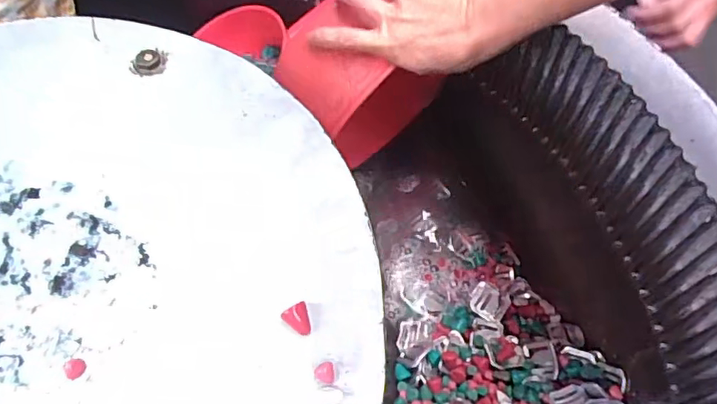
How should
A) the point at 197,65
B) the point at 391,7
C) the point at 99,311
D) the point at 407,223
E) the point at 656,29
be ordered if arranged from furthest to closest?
the point at 407,223
the point at 656,29
the point at 391,7
the point at 197,65
the point at 99,311

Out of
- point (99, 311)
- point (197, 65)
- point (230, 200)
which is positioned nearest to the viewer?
point (99, 311)

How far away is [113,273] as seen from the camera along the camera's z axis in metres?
0.298

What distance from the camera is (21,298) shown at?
0.293 meters

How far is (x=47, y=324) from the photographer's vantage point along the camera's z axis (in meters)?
0.285

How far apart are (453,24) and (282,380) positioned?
0.939 feet

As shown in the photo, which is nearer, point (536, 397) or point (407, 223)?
point (536, 397)

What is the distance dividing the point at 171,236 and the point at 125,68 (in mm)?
144

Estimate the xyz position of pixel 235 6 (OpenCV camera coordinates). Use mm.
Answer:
(-147, -233, 637)

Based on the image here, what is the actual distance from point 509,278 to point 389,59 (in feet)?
0.903

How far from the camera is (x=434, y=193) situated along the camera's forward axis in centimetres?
63.4

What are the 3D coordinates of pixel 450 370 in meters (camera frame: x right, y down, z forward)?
(0.085, 0.154, 0.490)

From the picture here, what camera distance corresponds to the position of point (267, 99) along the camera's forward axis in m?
0.362

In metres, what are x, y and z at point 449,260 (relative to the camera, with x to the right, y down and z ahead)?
(0.099, 0.063, 0.581)

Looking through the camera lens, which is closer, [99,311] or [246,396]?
[246,396]

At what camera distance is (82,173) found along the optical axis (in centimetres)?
33.4

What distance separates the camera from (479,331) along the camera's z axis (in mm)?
518

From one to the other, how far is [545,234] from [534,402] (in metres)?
0.204

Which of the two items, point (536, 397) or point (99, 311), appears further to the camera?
point (536, 397)

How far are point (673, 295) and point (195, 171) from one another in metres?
0.346

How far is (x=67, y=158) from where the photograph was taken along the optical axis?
1.116 ft

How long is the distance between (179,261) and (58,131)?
136mm

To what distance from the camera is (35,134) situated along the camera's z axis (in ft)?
1.157
